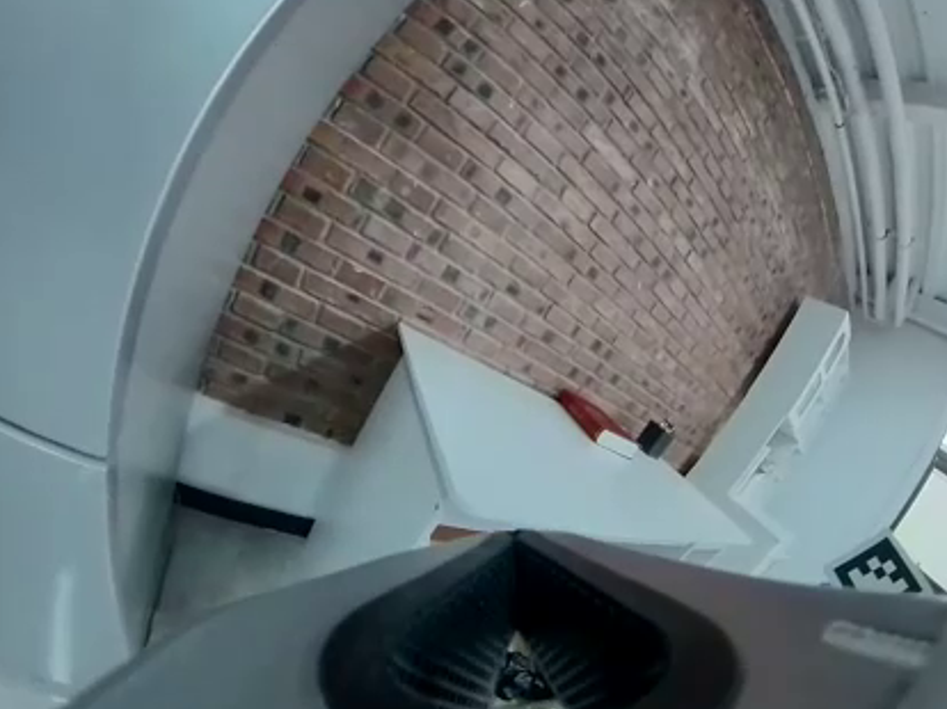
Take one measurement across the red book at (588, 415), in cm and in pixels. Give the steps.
Physical span ≈ 30.7 cm
Edges: (562, 389), (630, 457)
Span in the image = √((630 − 562)² + (457 − 389)²) = 96 px
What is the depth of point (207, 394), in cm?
69.9
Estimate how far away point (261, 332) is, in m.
0.708
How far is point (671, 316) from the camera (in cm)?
123.2
